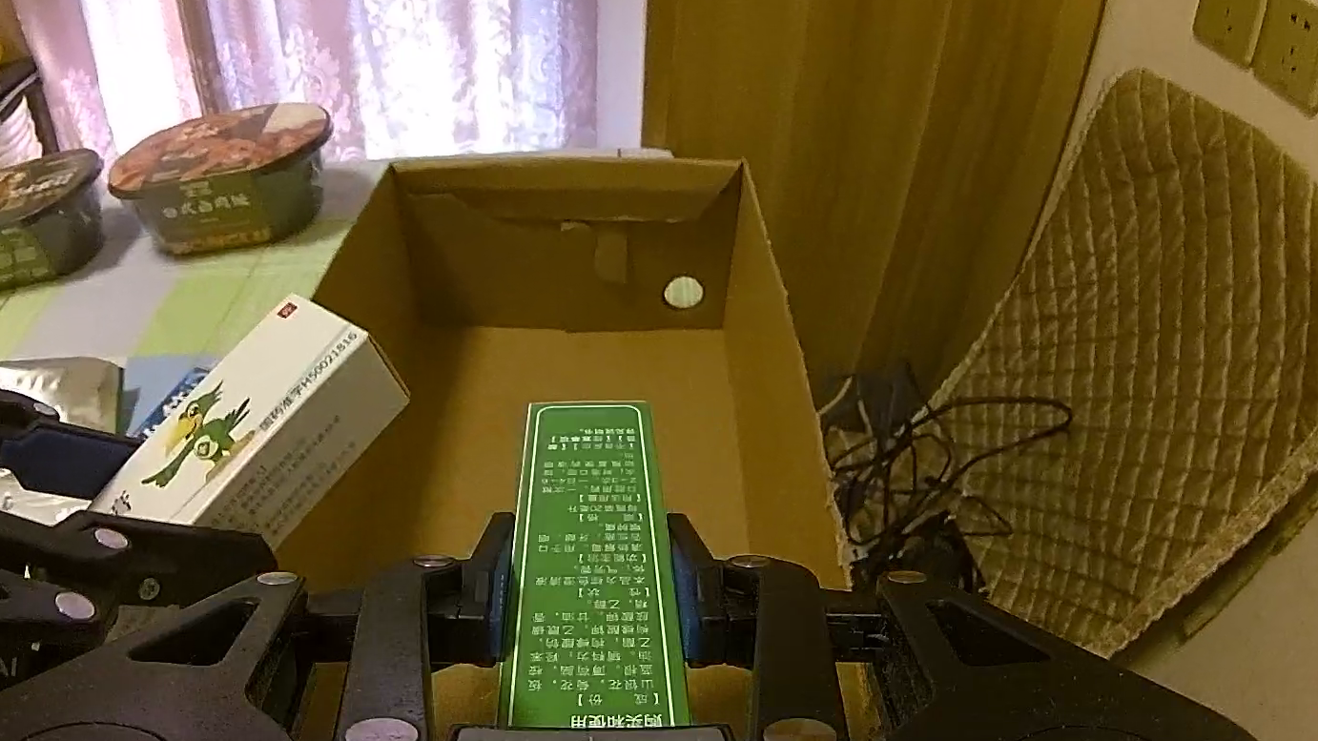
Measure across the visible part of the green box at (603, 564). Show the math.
Physical size: about 2.6 cm
Edge pixels: (512, 567), (671, 563)
Apparent size = sqrt((671 - 512)^2 + (567 - 563)^2) = 159 px
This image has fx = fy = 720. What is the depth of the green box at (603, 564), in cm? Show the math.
Distance from the camera = focal length * physical size / apparent size = 720 * 2.6 / 159 = 11.8 cm
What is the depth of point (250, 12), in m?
1.28
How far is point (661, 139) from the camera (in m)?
0.67
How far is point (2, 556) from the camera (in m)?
0.09
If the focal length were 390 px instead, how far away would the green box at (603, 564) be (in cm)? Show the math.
Distance from the camera = focal length * physical size / apparent size = 390 * 2.6 / 159 = 6.4 cm
